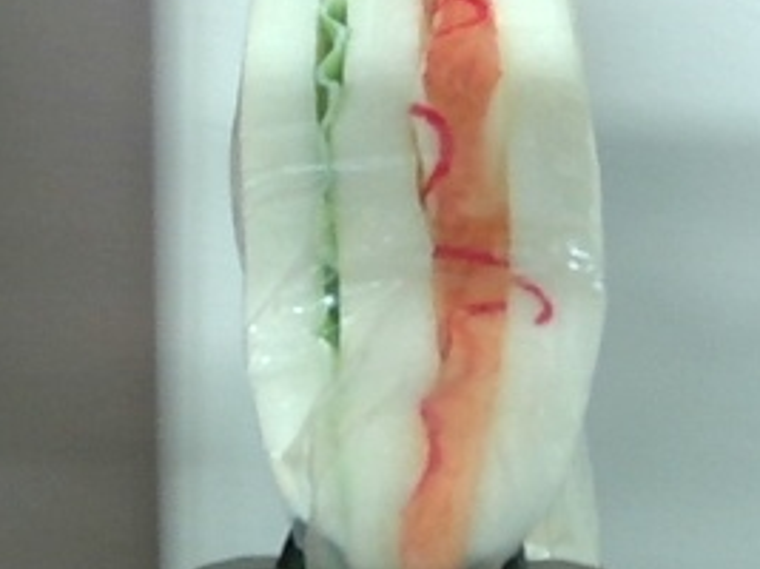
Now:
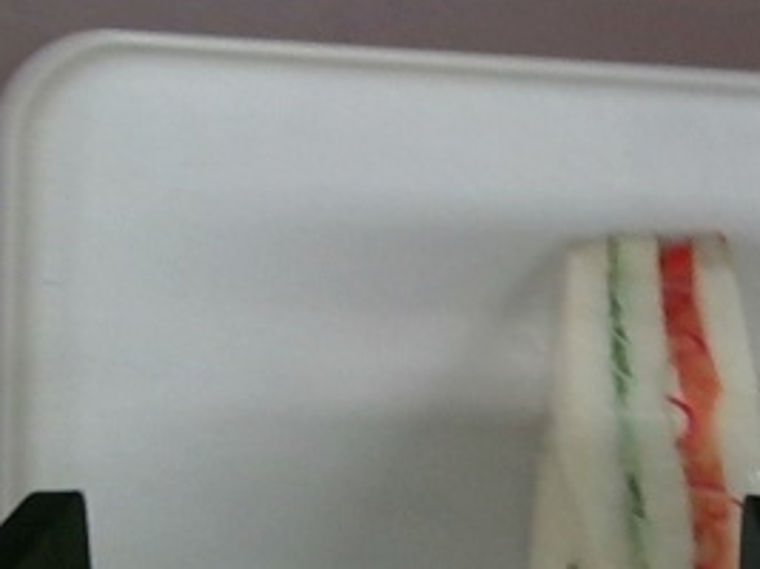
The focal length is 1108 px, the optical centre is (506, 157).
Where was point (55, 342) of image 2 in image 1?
[224, 188]
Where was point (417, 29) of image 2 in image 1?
out of view
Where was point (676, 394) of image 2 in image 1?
moved
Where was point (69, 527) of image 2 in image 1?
on the gripper
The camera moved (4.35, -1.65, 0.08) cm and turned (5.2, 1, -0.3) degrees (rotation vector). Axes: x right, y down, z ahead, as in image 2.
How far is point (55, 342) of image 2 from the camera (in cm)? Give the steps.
Same point in image 1: (224, 188)
Lens distortion: small
Without the rotation = (224, 188) rotated by (-5.2, -1, 0.3) degrees = (201, 288)
Parallax in x = 201 - 55 = 146 px
Pixels from centre = 201 - 506 = -305 px
Depth = (focal length * move right - pixels from centre * move ahead) / parallax = (1108 * 4.35 - (-305) * 0.08) / 146 = (4819.8 - (-24.4)) / 146 = 4844.2 / 146 = 33.2 cm
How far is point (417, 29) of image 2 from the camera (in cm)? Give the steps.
Same point in image 1: out of view, so can't triangulate
Depth by eye ≈ 32.7 cm
